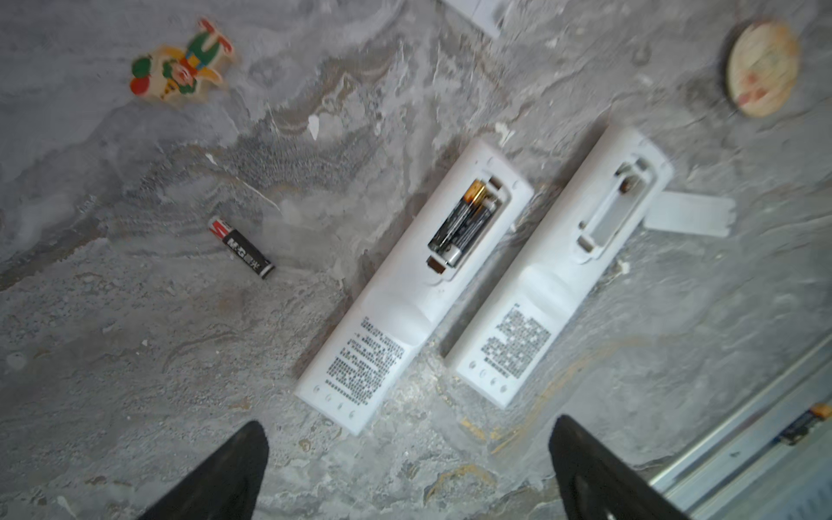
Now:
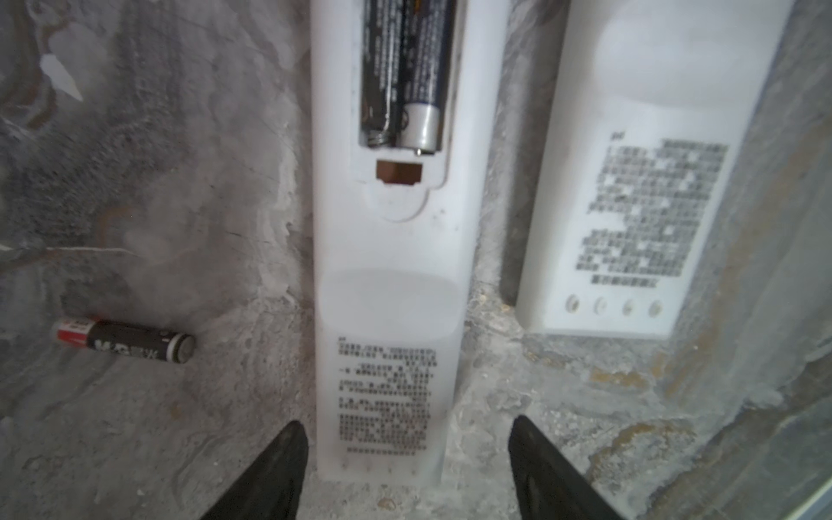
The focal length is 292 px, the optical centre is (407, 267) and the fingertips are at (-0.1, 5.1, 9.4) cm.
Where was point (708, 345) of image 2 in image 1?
[520, 434]
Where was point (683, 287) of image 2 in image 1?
[518, 385]
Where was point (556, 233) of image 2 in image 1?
[480, 329]
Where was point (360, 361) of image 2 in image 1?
[367, 334]
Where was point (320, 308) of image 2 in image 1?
[365, 298]
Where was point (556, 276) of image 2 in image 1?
[472, 348]
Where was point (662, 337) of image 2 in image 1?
[501, 407]
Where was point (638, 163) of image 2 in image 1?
[520, 320]
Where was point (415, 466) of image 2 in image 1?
[354, 413]
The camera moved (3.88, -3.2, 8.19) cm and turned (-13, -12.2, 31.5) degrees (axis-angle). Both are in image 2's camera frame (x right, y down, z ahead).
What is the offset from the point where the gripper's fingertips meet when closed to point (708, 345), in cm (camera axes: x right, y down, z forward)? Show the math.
Match in image 1: (520, 434)
Lens distortion: small, but non-square pixels can throw off triangulation
Depth by eye: about 11.3 cm
Right of the camera: about 11.7 cm
Down from the camera: about 2.8 cm
From the fingertips = (right, down, depth) - fingertips = (11.7, 2.8, 11.3) - (-0.1, 5.1, 9.4) = (11.8, -2.3, 1.9) cm
Would the fingertips close on that exact spot? no
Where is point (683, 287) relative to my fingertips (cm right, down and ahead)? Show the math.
Match in image 1: (518, 385)
Lens distortion: small, but non-square pixels can throw off triangulation
Depth by eye: about 8.8 cm
Right of the camera = (x - centre x) * depth / focal length = (683 - 407) * 8.8 / 292 = 8.3 cm
Down from the camera = (y - centre y) * depth / focal length = (287 - 267) * 8.8 / 292 = 0.6 cm
From the fingertips = (right, down, depth) - fingertips = (8.3, 0.6, 8.8) - (-0.1, 5.1, 9.4) = (8.4, -4.5, -0.6) cm
Would the fingertips close on that exact spot? no
